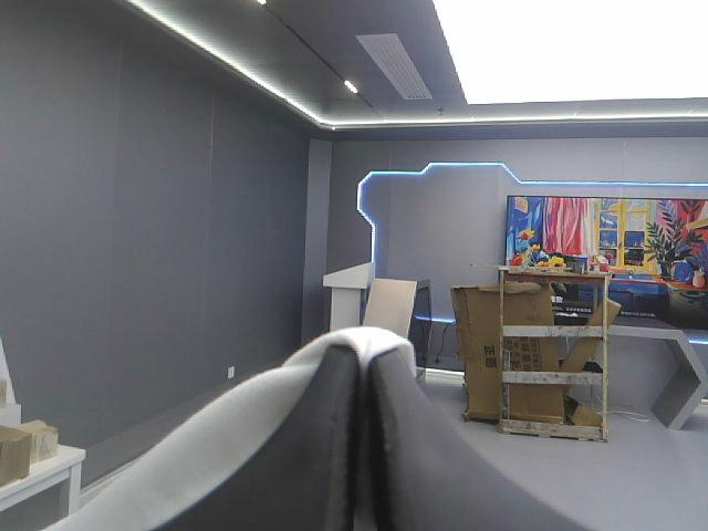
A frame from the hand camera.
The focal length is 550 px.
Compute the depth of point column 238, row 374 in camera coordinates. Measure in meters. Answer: 5.253 meters.
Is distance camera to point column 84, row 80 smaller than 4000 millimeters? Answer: Yes.
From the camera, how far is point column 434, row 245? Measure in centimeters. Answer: I'd estimate 573.1 centimeters.
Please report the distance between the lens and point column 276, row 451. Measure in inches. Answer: 3.1 inches.
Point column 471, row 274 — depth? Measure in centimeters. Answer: 555.7 centimeters from the camera.
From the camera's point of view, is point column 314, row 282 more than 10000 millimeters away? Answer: No.
